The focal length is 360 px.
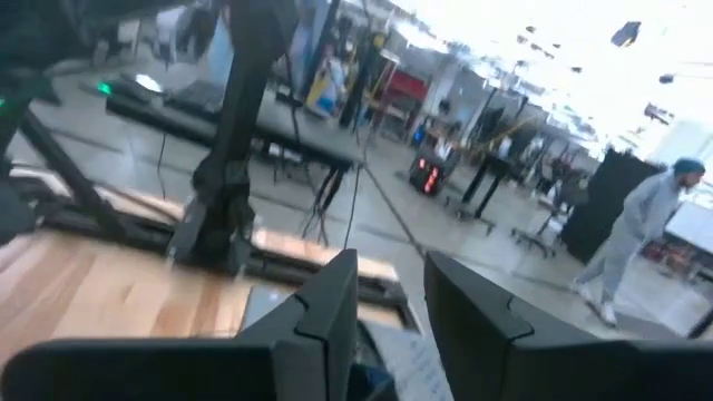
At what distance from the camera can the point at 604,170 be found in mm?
4841

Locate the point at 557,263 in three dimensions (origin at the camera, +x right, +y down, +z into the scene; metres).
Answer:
(2.823, 0.870, 5.045)

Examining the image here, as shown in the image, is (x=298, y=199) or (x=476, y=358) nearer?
(x=476, y=358)

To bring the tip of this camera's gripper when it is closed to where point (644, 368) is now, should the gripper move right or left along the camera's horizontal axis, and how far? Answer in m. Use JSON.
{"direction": "right", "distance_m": 0.018}

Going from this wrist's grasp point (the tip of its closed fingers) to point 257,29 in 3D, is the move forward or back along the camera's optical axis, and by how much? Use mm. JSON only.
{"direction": "forward", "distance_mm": 347}

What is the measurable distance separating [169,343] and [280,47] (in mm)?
518

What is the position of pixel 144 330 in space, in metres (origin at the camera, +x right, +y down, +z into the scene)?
(-0.263, 0.160, 0.444)

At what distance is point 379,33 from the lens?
5.088 feet

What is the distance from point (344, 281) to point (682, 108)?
6.082 meters

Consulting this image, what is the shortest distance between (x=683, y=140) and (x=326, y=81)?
4.956 metres

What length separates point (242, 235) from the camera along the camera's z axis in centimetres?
61.2

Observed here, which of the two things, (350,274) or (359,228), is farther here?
(359,228)

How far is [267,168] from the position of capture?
366.4 centimetres

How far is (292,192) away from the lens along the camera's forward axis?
11.084 feet

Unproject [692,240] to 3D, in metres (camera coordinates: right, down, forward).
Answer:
(3.807, 0.437, 4.059)

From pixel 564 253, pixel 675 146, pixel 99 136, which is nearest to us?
pixel 99 136

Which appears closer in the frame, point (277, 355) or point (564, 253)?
point (277, 355)

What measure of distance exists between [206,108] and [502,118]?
4813 mm

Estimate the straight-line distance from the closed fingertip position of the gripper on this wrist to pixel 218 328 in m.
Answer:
0.464

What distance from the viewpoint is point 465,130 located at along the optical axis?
520.7 centimetres

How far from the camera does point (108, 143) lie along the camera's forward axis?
2.768 m

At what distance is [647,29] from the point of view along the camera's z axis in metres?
4.369

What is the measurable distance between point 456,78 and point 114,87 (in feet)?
15.716

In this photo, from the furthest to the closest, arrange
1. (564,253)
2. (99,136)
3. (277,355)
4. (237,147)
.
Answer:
(564,253)
(99,136)
(237,147)
(277,355)

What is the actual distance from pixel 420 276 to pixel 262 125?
219.4cm

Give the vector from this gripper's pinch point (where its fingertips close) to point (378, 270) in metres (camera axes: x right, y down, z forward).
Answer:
(0.038, 0.136, 0.707)

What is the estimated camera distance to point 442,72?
16.629 ft
